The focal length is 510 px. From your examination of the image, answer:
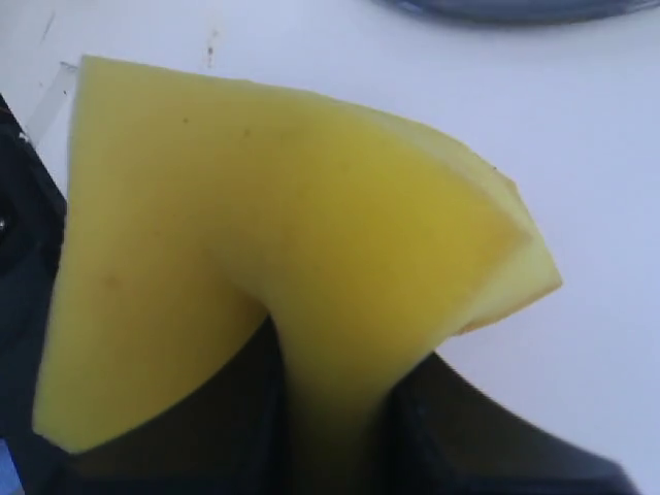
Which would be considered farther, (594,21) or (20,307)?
(20,307)

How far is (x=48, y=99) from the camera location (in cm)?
32.3

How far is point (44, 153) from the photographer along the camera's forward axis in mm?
323

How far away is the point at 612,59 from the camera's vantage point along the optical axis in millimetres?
183

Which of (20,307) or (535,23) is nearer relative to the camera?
(535,23)

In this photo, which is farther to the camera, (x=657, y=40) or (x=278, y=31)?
(x=278, y=31)

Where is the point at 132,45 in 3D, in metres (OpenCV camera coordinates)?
(-0.112, -0.103, 0.293)

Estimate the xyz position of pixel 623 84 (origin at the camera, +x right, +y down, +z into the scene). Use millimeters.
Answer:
(104, -50, 181)

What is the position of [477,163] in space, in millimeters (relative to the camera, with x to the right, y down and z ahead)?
(58, -25, 199)

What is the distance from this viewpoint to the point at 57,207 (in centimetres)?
31.3

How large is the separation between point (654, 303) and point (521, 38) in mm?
107

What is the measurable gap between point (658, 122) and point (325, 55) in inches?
5.34

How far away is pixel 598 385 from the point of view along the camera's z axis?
0.18 metres

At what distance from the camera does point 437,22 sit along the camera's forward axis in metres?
0.21

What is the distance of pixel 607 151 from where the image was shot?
182 millimetres

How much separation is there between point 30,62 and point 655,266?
1.206 feet

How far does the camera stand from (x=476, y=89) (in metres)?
0.20

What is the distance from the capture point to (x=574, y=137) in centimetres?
18.7

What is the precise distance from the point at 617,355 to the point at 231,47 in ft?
0.71

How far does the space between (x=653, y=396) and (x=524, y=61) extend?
0.13 metres

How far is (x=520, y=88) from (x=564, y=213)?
0.167 feet
